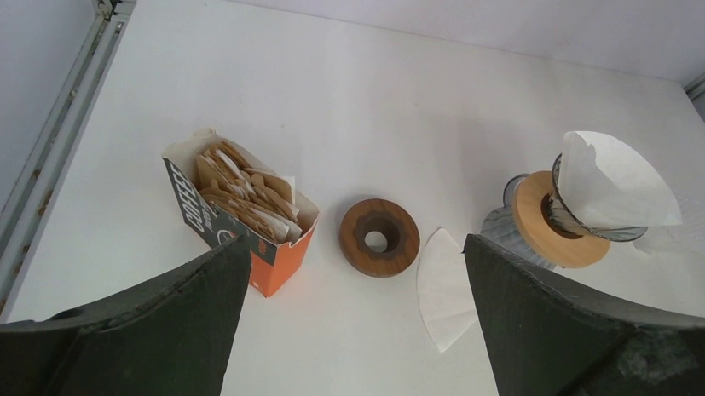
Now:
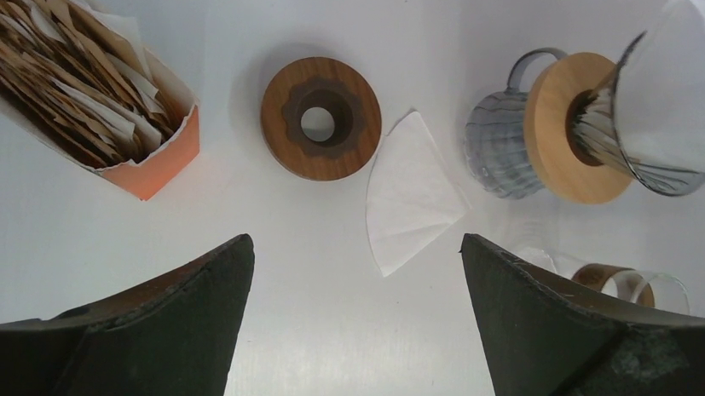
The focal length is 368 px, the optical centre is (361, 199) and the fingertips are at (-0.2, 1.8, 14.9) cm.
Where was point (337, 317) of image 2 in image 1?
[408, 389]
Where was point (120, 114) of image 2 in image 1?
[283, 222]
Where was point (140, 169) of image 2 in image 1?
[289, 252]
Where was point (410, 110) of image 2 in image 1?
[438, 227]
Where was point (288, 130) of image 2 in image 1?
[358, 244]
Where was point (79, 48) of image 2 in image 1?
[262, 196]
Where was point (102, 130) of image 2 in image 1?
[272, 232]
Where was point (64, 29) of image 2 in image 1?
[256, 188]
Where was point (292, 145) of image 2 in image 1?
[362, 253]
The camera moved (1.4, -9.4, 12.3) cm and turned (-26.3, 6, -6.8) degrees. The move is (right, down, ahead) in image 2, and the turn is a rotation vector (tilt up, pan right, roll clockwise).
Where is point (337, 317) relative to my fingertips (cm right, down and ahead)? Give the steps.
Match in image 1: (408, 389)
Lens distortion: small
Corrected for the turn = (408, 389) rotated by (26.3, -6, 6.8) degrees = (355, 207)
Parallax in y = 207 - 317 = -110 px
Pixels from centre = 207 - 199 = 8 px
Depth = (focal length * move down - pixels from centre * move ahead) / parallax = (368 * (-9.4) - 8 * 12.3) / (-110) = (-3459.2 - 98.4) / (-110) = -3557.6 / (-110) = 32.3 cm
Right of the camera = (x - centre x) * depth / focal length = (337 - 361) * 32.3 / 368 = -2.1 cm
Down from the camera = (y - centre y) * depth / focal length = (317 - 199) * 32.3 / 368 = 10.4 cm
From the fingertips = (right, down, depth) - fingertips = (-2.1, 10.4, 32.3) - (-0.2, 1.8, 14.9) = (-1.9, 8.6, 17.4) cm
Would the fingertips close on that exact spot? no
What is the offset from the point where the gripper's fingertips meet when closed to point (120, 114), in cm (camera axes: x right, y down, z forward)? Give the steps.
Match in image 1: (283, 222)
Lens distortion: small
Corrected for the turn = (283, 222) rotated by (26.3, -6, 6.8) degrees = (241, 29)
Parallax in x = 241 - 120 = 121 px
Pixels from centre = 241 - 361 = -120 px
Depth = (focal length * move right - pixels from centre * move ahead) / parallax = (368 * 1.4 - (-120) * 12.3) / 121 = (515.2 - (-1476)) / 121 = 1991.2 / 121 = 16.5 cm
Right of the camera = (x - centre x) * depth / focal length = (120 - 361) * 16.5 / 368 = -10.8 cm
Down from the camera = (y - centre y) * depth / focal length = (114 - 199) * 16.5 / 368 = -3.8 cm
From the fingertips = (right, down, depth) - fingertips = (-10.8, -3.8, 16.5) - (-0.2, 1.8, 14.9) = (-10.6, -5.6, 1.6) cm
Would the fingertips close on that exact spot? no
